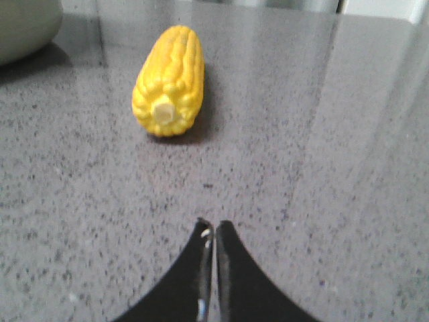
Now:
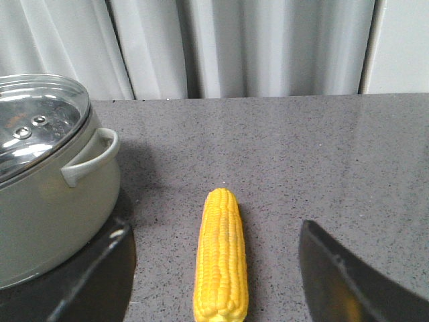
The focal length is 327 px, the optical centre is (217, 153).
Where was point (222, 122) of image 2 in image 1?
[191, 14]
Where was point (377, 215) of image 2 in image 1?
[353, 79]
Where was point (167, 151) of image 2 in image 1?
[124, 24]
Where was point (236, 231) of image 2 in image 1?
[196, 48]
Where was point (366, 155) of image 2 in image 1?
[343, 45]
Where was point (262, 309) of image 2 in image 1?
[218, 128]
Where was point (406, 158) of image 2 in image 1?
[383, 50]
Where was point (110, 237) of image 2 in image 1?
on the gripper
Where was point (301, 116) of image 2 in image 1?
[277, 18]
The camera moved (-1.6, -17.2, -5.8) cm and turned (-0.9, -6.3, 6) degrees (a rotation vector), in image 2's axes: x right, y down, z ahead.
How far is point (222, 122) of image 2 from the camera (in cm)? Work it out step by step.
Same point in image 1: (191, 14)
Lens distortion: small
Corrected for the turn = (191, 14) rotated by (0.9, 6.3, -6) degrees = (212, 10)
Disparity in y = 10 − 122 = -112 px
Pixels from centre = 10 − 153 = -143 px
Depth = (focal length × move down − pixels from centre × move ahead) ÷ disparity = (327 × (-17.2) − (-143) × (-5.8)) ÷ (-112) = (-5624.4 − 829.4) ÷ (-112) = -6453.8 ÷ (-112) = 57.6 cm
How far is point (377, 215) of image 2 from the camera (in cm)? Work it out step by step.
Same point in image 1: (353, 79)
Lens distortion: small
Corrected for the turn = (353, 79) rotated by (0.9, 6.3, -6) degrees = (389, 53)
Disparity in y = 53 − 215 = -162 px
Pixels from centre = 53 − 153 = -100 px
Depth = (focal length × move down − pixels from centre × move ahead) ÷ disparity = (327 × (-17.2) − (-100) × (-5.8)) ÷ (-162) = (-5624.4 − 580) ÷ (-162) = -6204.4 ÷ (-162) = 38.3 cm
